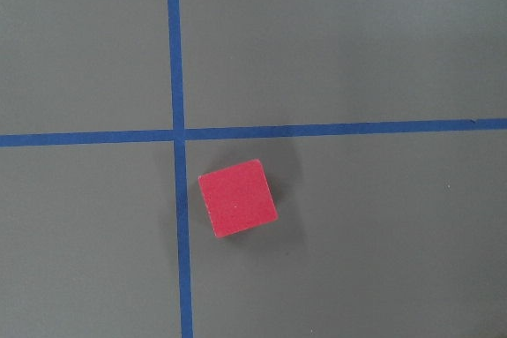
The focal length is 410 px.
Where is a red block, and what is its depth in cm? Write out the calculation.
Location: (239, 203)
Endpoints: (206, 207), (268, 188)
Apparent span = √((268 − 206)² + (207 − 188)²) = 65 px
Real span ≈ 4.9 cm
Distance = focal length × real span / apparent span = 410 × 4.9 / 65 = 30.9 cm
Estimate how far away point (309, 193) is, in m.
0.36
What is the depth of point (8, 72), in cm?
34.7
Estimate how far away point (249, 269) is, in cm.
36.0
